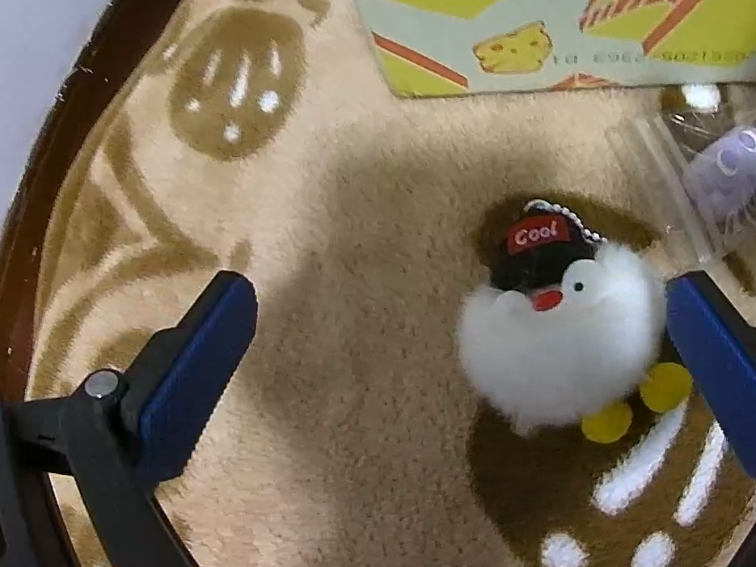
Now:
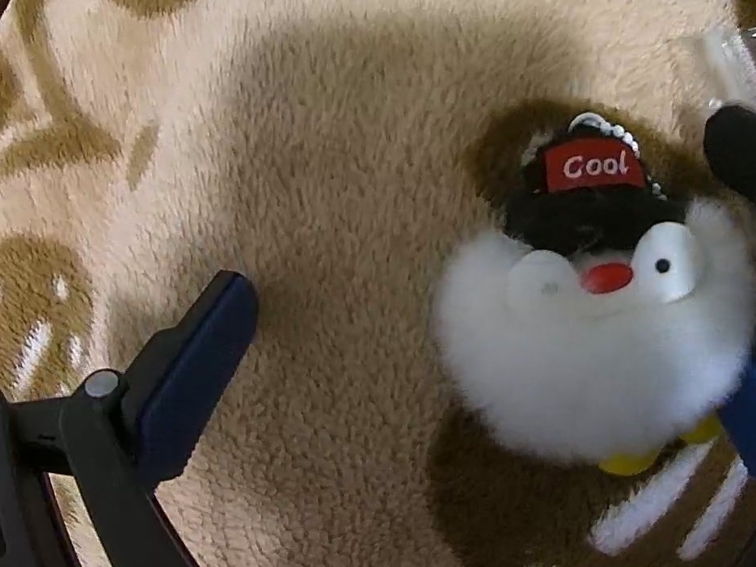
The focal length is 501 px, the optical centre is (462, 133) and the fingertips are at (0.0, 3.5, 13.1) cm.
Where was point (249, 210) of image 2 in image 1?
[328, 292]
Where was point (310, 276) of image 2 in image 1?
[375, 330]
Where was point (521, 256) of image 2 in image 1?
[497, 296]
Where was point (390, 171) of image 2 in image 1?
[422, 255]
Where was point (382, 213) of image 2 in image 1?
[420, 282]
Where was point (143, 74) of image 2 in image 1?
[230, 203]
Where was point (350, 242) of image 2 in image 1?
[400, 304]
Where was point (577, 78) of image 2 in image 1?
[542, 174]
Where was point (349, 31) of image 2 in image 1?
[383, 163]
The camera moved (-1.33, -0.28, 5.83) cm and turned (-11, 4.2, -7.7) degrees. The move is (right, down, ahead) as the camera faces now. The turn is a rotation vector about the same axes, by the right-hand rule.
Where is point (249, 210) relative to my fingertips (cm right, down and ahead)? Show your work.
Same point in image 1: (328, 292)
Lens distortion: too large to triangulate
Depth ≈ 11.8 cm
Right of the camera ≈ -5.4 cm
Down from the camera ≈ 2.0 cm
From the fingertips = (right, down, depth) - fingertips = (-5.4, 2.0, 11.8) - (0.0, 3.5, 13.1) = (-5.4, -1.5, -1.3) cm
Would closing now pinch that exact spot? no
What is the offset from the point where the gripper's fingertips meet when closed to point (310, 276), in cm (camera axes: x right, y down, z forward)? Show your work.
Same point in image 1: (375, 330)
Lens distortion: too large to triangulate
Depth ≈ 11.3 cm
Right of the camera ≈ -3.7 cm
Down from the camera ≈ 3.4 cm
From the fingertips = (right, down, depth) - fingertips = (-3.7, 3.4, 11.3) - (0.0, 3.5, 13.1) = (-3.7, -0.1, -1.8) cm
Would closing now pinch that exact spot? maybe
